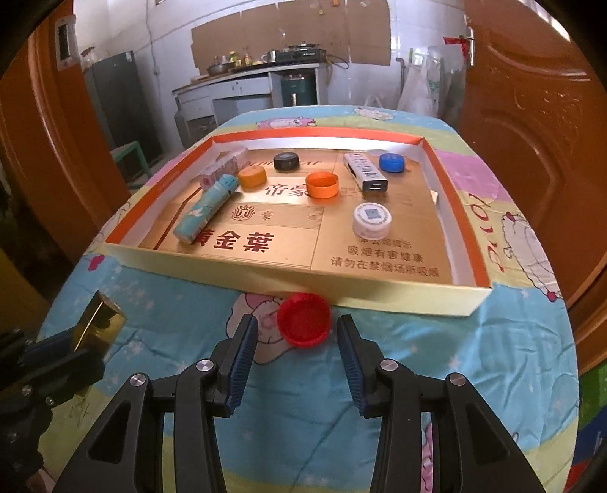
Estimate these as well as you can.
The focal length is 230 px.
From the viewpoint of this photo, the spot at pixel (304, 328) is 12.6 cm away.
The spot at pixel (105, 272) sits 17.9 cm from the camera.
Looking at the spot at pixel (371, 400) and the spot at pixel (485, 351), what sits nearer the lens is the spot at pixel (371, 400).
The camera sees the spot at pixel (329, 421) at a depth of 9.5 cm.
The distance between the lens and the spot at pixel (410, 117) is 41.3 cm.
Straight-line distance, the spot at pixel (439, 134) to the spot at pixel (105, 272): 55.7 cm.
